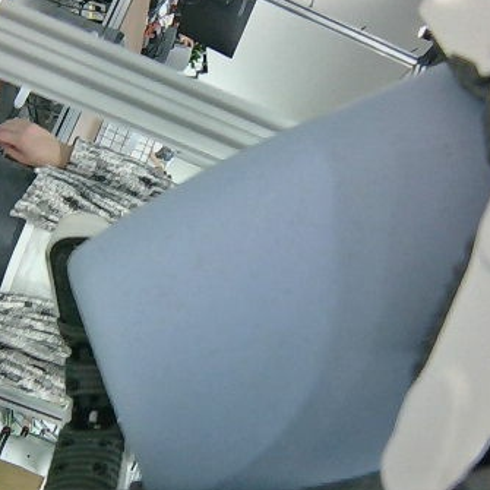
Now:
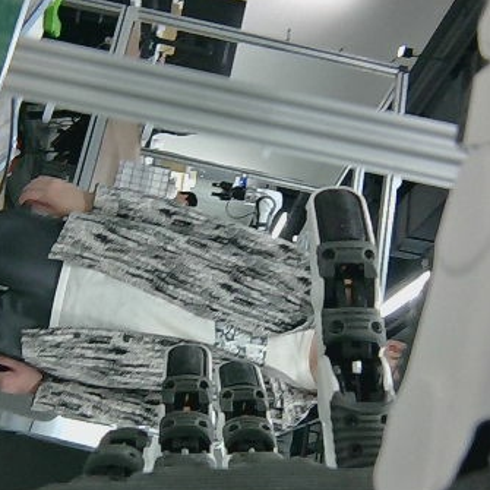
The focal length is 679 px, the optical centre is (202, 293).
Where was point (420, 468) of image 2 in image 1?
on the gripper
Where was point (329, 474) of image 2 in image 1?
on the gripper
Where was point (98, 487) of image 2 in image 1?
on the gripper
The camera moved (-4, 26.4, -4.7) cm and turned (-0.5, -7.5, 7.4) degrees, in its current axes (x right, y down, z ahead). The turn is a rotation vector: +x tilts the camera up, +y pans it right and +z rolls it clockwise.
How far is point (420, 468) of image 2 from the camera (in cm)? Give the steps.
In image 1: it moves with the camera, so can't triangulate
Depth ≈ 7.6 cm
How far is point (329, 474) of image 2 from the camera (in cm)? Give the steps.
In image 1: it moves with the camera, so can't triangulate
Depth ≈ 9.8 cm
